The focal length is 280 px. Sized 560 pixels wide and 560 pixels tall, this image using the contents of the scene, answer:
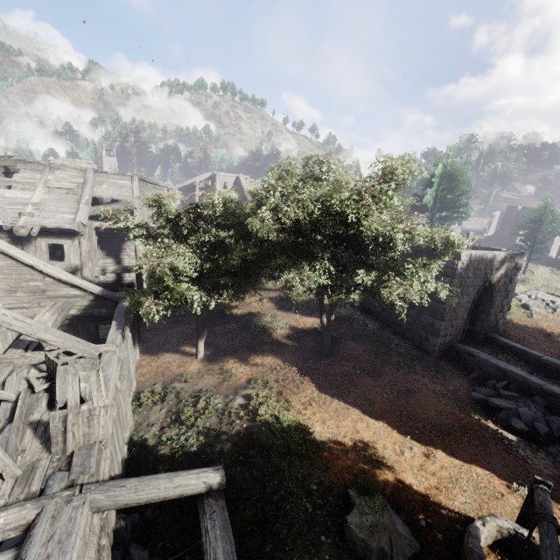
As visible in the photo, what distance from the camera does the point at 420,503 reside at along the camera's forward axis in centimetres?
717

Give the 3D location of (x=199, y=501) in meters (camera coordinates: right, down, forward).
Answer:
(-1.64, 4.50, 5.68)

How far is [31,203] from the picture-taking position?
13.9m

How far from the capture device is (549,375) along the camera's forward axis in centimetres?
1309

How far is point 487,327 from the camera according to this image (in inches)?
595

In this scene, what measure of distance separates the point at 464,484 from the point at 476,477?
0.48 metres

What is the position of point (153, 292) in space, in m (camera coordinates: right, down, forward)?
(-4.21, 0.42, 9.31)

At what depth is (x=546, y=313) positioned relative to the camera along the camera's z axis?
782 inches

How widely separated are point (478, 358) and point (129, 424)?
14667 mm

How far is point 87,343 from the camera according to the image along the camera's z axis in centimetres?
838

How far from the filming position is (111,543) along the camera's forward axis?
19.9ft

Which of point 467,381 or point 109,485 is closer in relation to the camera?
point 109,485

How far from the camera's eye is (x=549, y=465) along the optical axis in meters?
8.80

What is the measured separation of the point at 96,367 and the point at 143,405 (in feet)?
14.7

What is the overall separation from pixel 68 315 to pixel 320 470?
11500 millimetres

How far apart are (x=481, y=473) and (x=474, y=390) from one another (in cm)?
460

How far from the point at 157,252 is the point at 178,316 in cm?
1024

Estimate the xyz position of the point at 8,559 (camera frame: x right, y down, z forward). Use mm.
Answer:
(-3889, 4002, 4008)

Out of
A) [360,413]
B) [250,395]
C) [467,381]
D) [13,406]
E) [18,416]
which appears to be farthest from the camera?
[467,381]

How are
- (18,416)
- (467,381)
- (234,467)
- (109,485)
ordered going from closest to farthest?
(109,485), (18,416), (234,467), (467,381)

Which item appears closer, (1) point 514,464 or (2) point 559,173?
(1) point 514,464

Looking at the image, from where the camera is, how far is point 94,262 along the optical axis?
54.6 feet

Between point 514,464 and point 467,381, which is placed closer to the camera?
point 514,464
